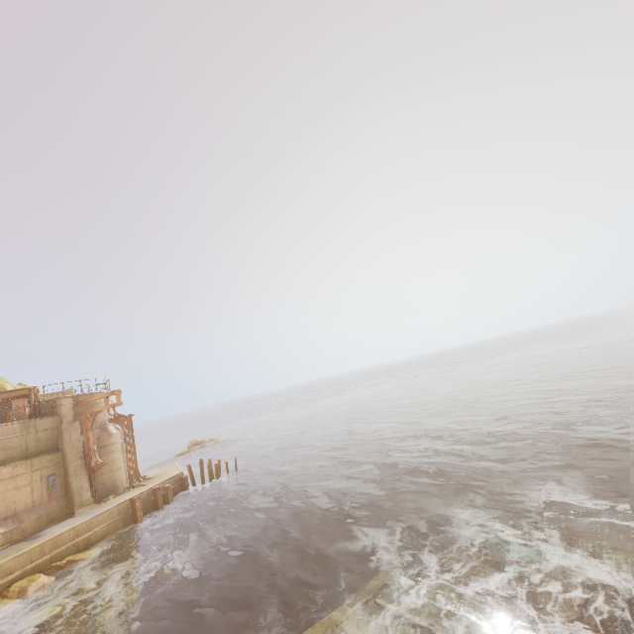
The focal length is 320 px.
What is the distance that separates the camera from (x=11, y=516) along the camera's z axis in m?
16.2

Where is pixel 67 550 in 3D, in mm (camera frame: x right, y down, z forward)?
(-12385, 11597, 15758)

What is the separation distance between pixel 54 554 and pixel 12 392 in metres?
9.89

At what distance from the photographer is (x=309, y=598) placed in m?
10.3

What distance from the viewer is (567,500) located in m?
12.4

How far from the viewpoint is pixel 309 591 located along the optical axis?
10688mm

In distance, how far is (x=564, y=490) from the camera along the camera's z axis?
1311 cm

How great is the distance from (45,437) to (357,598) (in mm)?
19989

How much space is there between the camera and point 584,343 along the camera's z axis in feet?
243

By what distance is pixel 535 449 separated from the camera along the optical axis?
18.2 m

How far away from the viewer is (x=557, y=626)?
6574mm

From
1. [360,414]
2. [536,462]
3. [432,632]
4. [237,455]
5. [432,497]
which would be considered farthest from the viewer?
[360,414]

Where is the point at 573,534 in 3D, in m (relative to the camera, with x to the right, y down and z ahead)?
(7.95, 6.75, 9.84)

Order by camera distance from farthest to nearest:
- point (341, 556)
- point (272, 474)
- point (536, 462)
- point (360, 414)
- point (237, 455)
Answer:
point (360, 414) → point (237, 455) → point (272, 474) → point (536, 462) → point (341, 556)

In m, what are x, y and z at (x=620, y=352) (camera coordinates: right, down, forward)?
(45.14, 5.23, 47.12)

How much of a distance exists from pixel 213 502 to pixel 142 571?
8.53 metres

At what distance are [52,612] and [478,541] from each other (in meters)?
15.8

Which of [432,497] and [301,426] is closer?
[432,497]

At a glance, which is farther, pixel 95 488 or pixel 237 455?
pixel 237 455

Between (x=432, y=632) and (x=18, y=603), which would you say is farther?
(x=18, y=603)

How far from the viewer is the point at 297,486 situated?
2172 cm

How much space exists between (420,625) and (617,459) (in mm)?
13730

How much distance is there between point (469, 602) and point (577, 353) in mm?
67608
